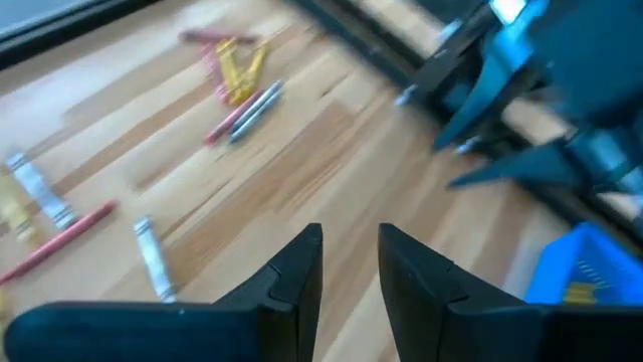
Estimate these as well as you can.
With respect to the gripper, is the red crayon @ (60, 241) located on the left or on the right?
left
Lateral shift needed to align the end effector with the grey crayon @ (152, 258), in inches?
6.2 left
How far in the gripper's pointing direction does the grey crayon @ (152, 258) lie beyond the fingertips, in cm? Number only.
14.1
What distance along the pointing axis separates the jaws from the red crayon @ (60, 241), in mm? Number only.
133
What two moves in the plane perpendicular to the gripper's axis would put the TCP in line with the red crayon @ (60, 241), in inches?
8.9 left / 3.1 down
